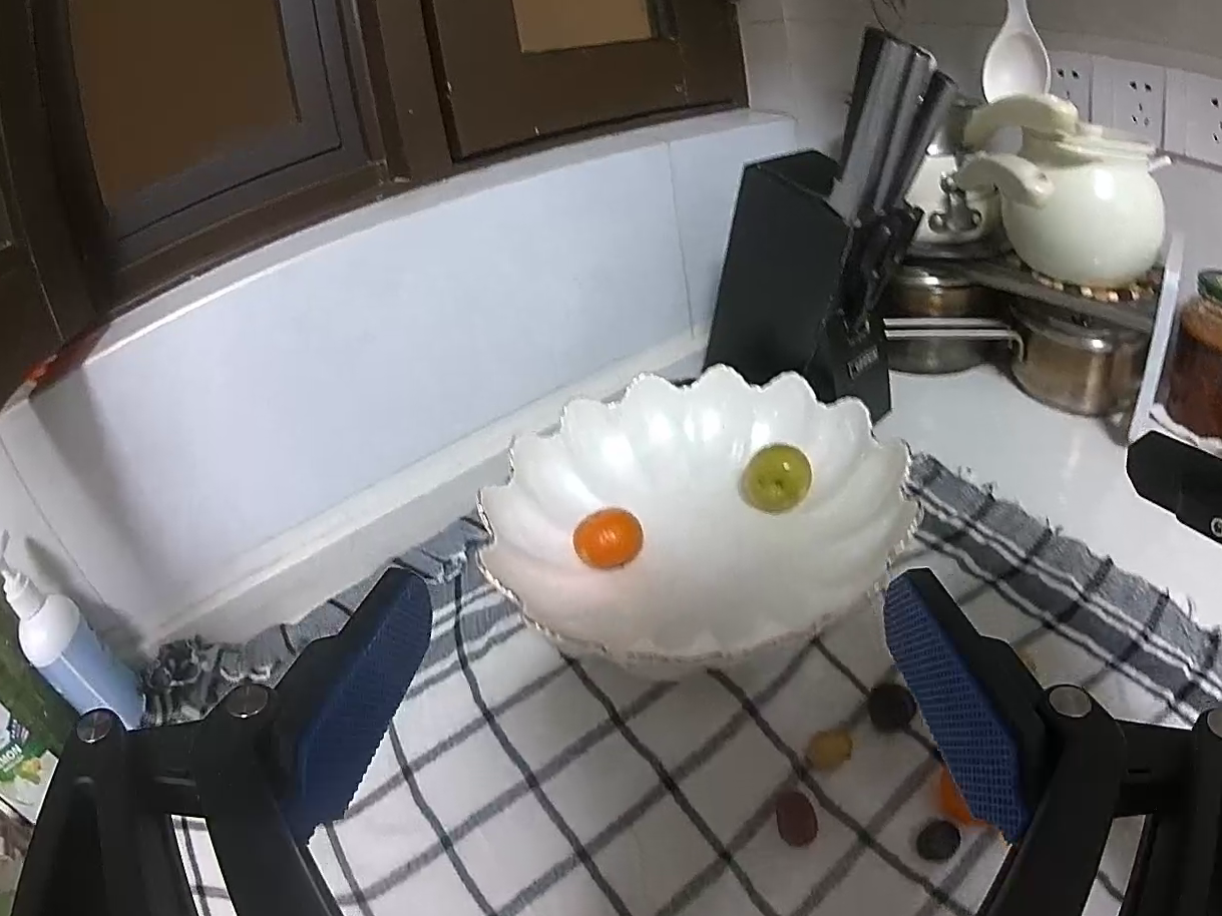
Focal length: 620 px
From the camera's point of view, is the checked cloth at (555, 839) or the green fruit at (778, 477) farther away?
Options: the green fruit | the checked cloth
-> the green fruit
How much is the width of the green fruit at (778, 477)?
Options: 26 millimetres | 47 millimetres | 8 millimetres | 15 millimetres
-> 47 millimetres
